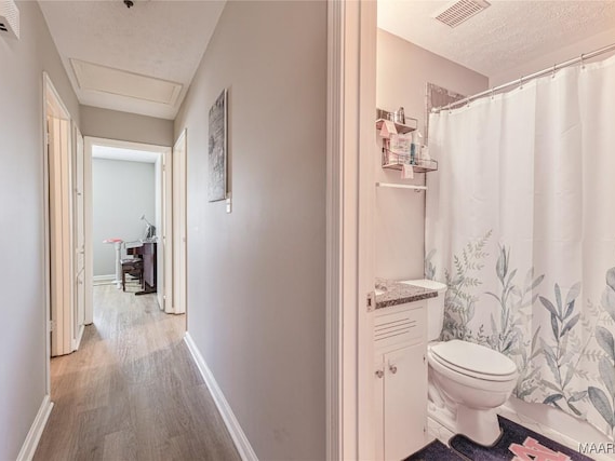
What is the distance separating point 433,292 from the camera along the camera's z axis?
1.53 metres

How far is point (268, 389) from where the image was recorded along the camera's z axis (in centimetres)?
130

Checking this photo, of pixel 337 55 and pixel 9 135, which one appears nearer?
pixel 337 55

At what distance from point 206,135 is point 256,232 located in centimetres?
123

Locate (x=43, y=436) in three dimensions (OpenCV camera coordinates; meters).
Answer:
(-1.46, 1.14, 1.65)

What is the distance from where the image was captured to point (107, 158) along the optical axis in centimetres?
570

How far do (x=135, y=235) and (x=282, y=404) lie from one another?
5.97 metres

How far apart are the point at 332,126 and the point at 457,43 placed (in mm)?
1823

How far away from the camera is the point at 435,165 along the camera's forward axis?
2189 mm

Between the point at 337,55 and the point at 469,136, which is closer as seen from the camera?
the point at 337,55

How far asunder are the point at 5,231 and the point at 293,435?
1479 mm

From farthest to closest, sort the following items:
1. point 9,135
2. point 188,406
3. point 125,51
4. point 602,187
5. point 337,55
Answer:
point 125,51, point 188,406, point 602,187, point 9,135, point 337,55

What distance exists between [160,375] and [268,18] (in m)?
2.45

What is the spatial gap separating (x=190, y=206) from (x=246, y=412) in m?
1.87

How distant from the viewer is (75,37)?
2.11 m

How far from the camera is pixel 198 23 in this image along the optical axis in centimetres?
202

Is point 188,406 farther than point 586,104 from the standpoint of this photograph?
Yes

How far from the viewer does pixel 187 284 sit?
9.76ft

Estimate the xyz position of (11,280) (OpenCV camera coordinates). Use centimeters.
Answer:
(-134, 22, 135)

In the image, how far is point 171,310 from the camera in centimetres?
379

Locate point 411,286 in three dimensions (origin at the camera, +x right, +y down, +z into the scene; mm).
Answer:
(555, 302, 1647)

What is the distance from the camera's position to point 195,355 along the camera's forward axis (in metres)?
2.59

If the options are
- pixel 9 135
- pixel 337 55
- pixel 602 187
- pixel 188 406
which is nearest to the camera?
pixel 337 55
